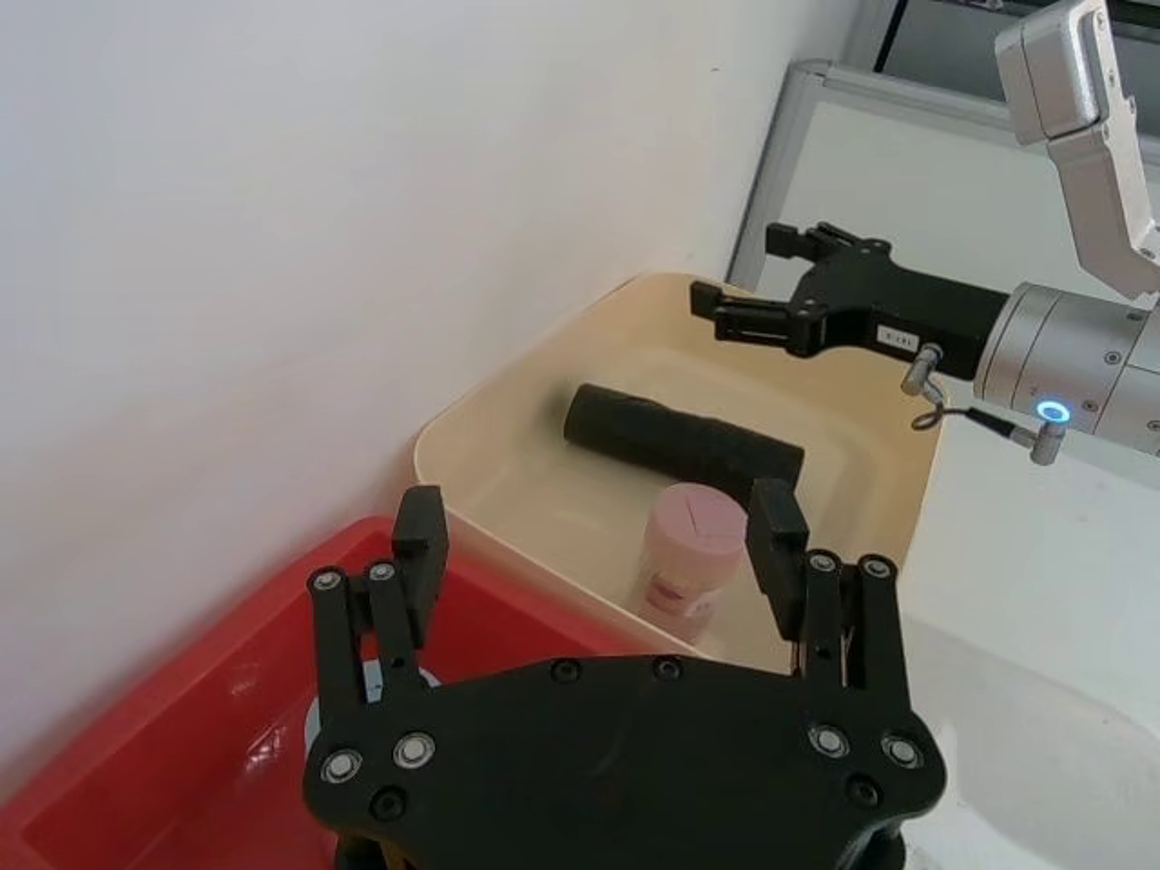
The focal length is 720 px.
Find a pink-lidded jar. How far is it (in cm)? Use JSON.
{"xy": [695, 533], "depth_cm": 36.1}
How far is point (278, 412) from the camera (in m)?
0.282
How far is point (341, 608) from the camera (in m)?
0.144
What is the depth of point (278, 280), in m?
0.256
